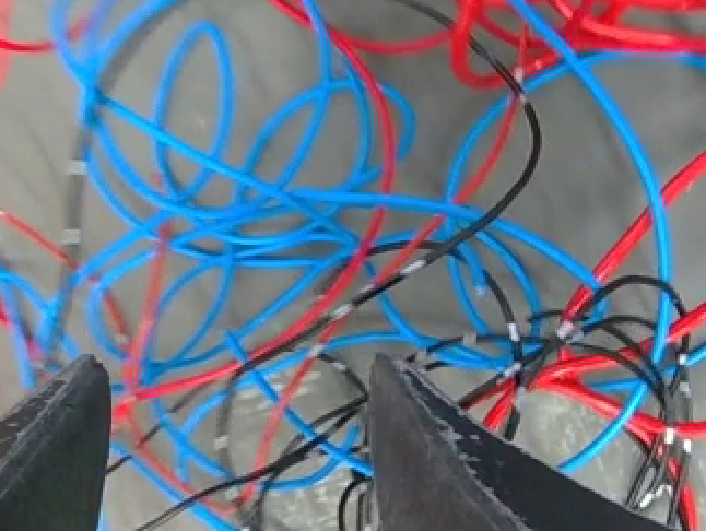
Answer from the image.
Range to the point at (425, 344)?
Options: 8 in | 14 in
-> 8 in
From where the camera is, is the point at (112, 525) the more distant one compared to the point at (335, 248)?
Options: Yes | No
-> Yes
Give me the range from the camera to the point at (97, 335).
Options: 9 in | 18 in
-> 9 in
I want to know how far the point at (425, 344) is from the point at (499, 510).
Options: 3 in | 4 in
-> 4 in
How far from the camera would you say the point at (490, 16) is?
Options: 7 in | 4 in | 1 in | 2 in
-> 7 in
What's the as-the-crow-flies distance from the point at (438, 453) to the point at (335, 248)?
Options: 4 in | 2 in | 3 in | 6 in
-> 4 in
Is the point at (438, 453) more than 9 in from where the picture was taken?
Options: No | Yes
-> No
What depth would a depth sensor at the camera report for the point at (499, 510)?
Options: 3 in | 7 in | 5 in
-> 3 in
